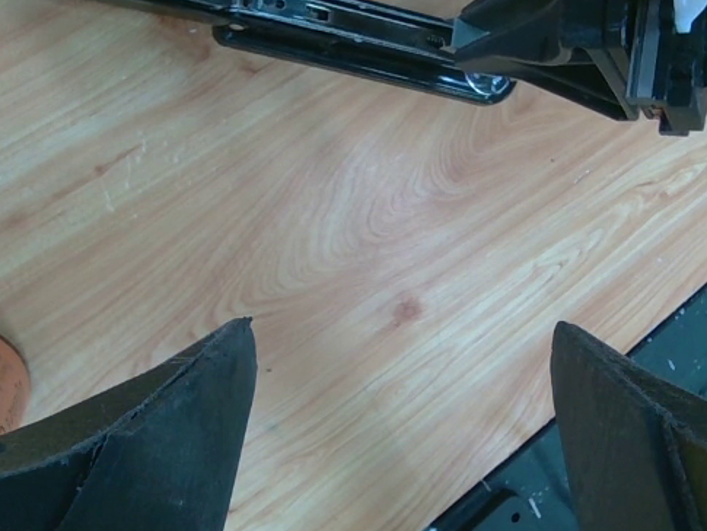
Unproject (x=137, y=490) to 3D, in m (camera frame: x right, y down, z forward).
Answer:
(-0.028, 0.030, 0.086)

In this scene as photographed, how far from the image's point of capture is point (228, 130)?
0.285m

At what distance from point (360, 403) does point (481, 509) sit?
10.5 centimetres

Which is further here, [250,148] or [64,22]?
[250,148]

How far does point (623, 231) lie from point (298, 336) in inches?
8.20

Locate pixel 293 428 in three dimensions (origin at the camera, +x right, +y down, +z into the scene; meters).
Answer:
(-0.029, 0.081, 0.317)

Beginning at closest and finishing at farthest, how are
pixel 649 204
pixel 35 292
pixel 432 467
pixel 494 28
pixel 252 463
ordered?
pixel 494 28 → pixel 35 292 → pixel 252 463 → pixel 432 467 → pixel 649 204

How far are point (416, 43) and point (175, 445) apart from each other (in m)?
0.227

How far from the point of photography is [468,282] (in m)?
0.340

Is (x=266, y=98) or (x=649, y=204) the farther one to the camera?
(x=649, y=204)

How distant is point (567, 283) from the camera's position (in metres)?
0.364

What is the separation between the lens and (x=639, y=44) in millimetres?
156

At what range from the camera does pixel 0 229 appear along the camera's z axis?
10.28 inches

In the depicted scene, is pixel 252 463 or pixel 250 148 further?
pixel 252 463

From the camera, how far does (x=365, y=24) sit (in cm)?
27.0

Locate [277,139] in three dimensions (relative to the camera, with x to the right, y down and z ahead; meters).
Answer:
(-0.034, -0.058, 0.293)

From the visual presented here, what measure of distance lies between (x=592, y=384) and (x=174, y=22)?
0.764 feet

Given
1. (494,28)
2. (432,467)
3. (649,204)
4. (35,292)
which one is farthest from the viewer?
(649,204)

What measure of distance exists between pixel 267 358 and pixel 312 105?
121 mm

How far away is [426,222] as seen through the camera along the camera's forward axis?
0.326 meters

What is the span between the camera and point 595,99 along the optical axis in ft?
0.801

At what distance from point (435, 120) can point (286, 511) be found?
21.2cm

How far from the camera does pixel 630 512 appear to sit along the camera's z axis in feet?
0.310
